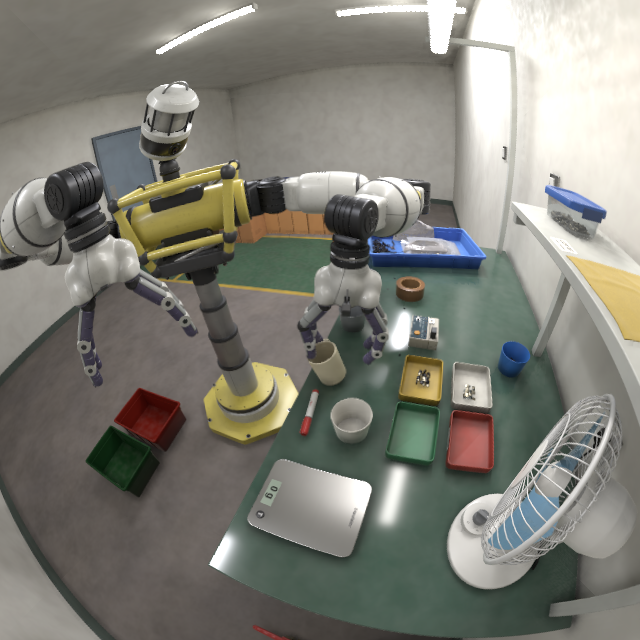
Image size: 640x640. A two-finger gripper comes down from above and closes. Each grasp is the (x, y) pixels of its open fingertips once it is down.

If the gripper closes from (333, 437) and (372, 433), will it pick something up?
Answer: Yes

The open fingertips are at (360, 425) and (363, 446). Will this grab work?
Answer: Yes

